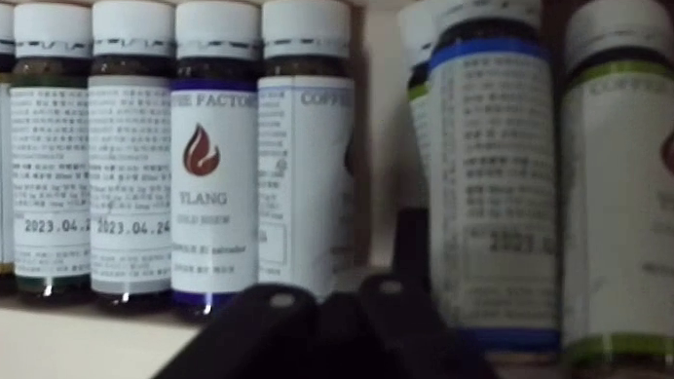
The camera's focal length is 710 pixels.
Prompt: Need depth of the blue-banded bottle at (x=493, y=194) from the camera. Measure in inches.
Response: ~5.2 in.

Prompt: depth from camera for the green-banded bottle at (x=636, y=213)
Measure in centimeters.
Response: ~12.4 cm.

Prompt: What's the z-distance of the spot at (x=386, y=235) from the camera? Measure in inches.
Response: ~6.7 in.

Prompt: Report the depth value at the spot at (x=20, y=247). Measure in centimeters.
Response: ~19.0 cm.

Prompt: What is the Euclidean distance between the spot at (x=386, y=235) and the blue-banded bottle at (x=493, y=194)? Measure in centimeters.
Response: ~4.2 cm.

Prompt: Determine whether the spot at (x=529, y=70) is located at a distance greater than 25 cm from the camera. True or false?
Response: False.

